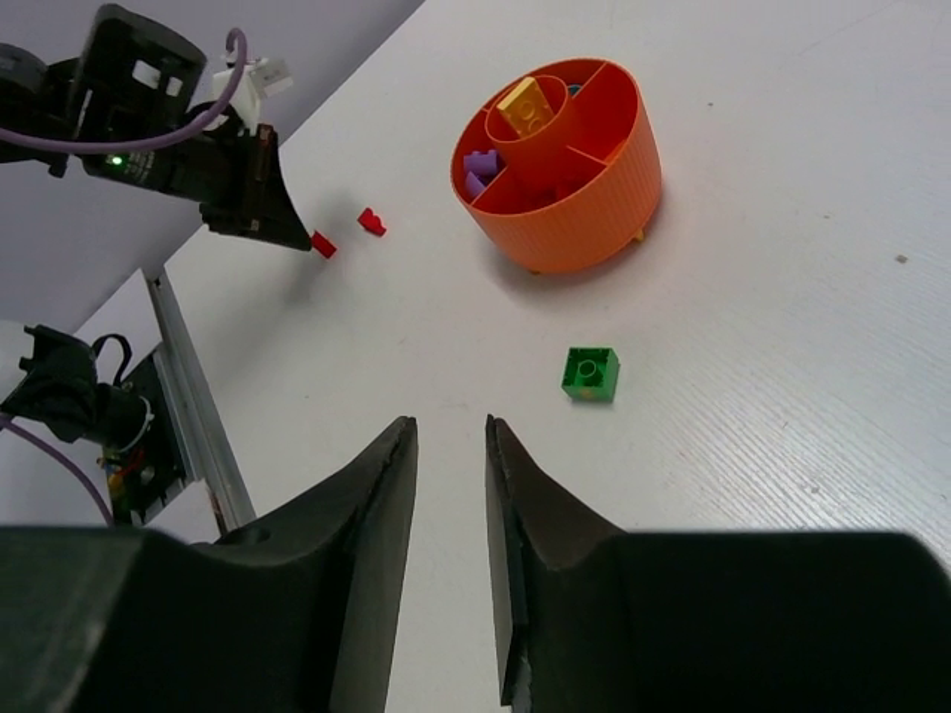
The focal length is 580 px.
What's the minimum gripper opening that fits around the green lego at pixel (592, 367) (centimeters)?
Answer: Approximately 3.6 cm.
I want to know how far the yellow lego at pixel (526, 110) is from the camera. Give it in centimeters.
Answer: Approximately 41.9 cm.
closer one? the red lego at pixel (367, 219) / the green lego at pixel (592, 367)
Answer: The green lego.
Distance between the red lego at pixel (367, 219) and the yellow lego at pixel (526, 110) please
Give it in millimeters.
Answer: Approximately 250 mm.
